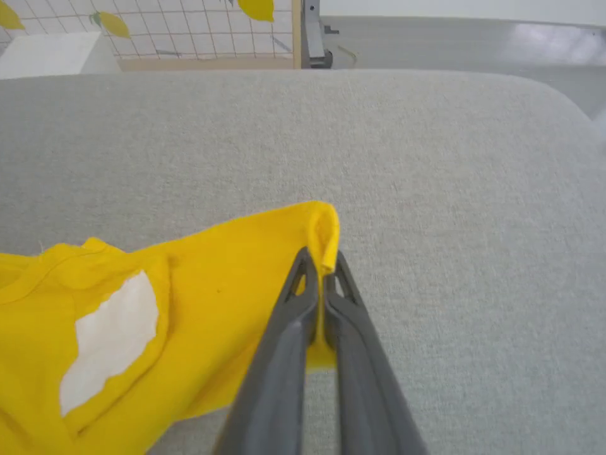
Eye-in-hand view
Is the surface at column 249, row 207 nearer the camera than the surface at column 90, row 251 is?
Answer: No.
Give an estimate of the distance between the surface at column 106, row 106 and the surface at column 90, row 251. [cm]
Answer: 16.8 cm.
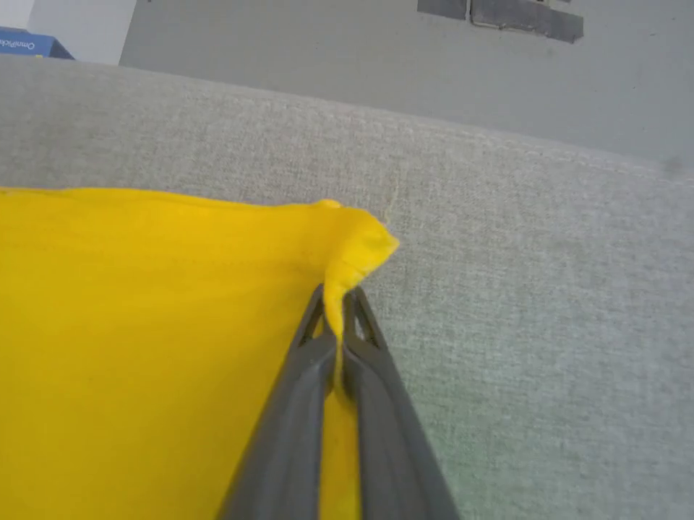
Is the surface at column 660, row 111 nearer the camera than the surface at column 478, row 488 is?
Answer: No.
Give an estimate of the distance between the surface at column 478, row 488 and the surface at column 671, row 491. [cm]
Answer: 6.0 cm.
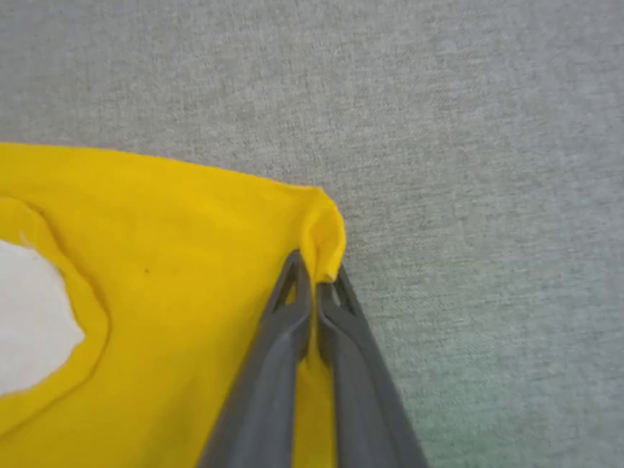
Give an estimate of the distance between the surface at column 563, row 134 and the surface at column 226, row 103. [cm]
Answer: 10.4 cm.
